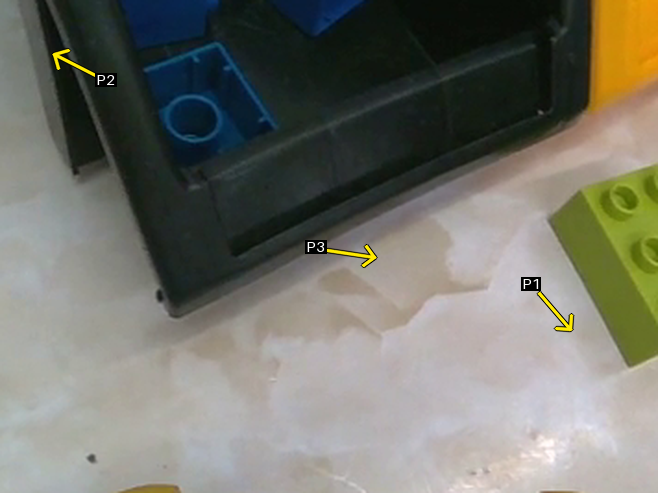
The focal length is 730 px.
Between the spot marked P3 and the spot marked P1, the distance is fifty-seven millimetres.
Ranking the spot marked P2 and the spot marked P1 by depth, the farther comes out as the spot marked P1.
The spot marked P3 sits one hundred ninety-three millimetres from the camera.
